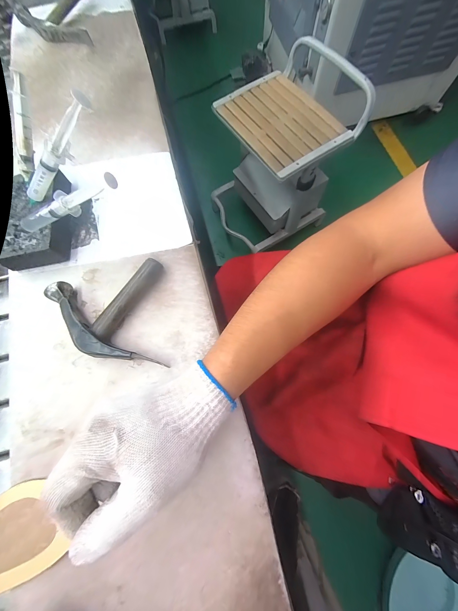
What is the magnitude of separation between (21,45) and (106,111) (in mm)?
278

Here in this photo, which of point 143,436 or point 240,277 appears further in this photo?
point 240,277

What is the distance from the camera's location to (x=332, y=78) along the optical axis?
0.978 metres

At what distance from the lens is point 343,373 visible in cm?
31.5

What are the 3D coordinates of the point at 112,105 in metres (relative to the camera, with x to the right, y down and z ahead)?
(-0.203, -0.347, 0.401)

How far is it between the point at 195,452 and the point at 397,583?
1.132 m

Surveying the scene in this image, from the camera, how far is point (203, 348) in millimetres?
272

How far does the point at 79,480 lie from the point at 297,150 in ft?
2.796

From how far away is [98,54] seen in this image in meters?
0.450

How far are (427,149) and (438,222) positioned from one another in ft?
6.194

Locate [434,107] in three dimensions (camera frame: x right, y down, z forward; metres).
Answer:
(1.107, -1.066, 1.241)

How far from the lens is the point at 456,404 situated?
0.164 meters

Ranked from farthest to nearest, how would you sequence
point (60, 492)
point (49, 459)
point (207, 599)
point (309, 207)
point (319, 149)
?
point (309, 207)
point (319, 149)
point (49, 459)
point (207, 599)
point (60, 492)

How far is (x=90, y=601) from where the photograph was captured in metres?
0.206

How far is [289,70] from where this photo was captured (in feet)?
2.616

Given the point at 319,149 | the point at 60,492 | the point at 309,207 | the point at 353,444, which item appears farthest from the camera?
the point at 309,207

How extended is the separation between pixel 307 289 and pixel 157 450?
0.181m

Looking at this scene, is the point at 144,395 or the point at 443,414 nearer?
the point at 443,414

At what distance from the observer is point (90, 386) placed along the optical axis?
0.871ft

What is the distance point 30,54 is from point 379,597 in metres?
1.748

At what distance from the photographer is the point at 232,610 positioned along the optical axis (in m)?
0.206

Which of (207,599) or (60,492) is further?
(207,599)

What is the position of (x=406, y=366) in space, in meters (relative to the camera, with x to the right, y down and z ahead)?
(0.157, 0.054, 0.205)
